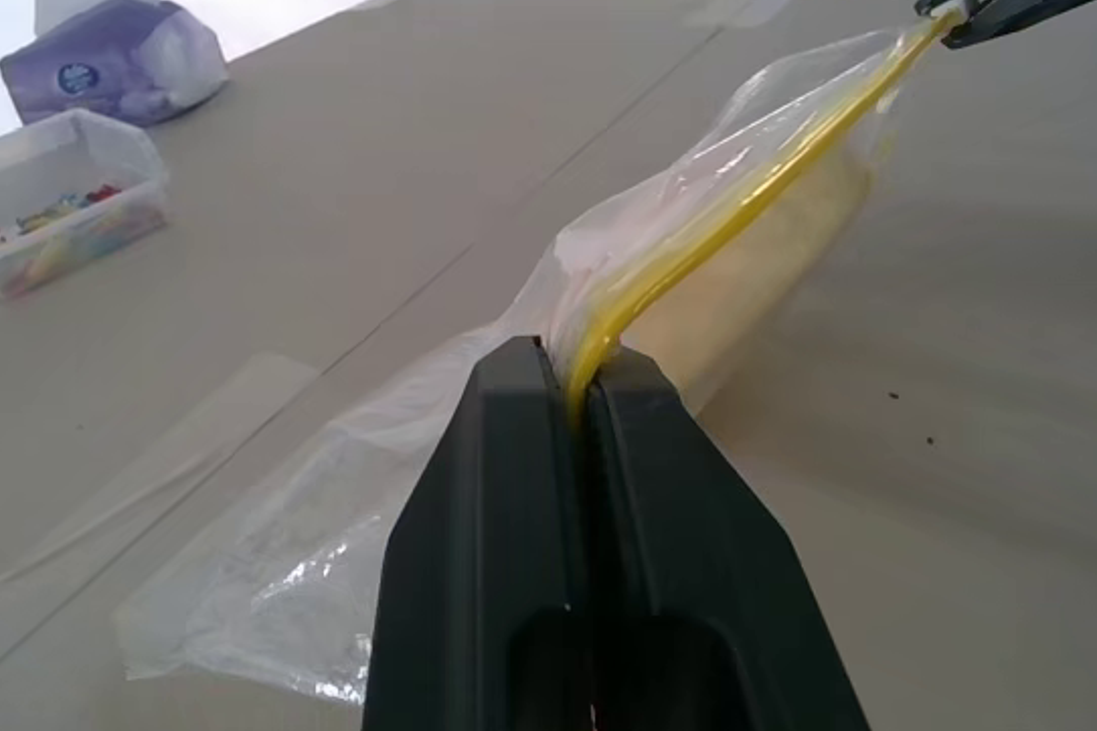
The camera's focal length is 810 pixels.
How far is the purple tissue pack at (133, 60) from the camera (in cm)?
65.0
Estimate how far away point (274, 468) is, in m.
0.264
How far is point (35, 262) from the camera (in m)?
0.432
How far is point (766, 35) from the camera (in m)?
0.532
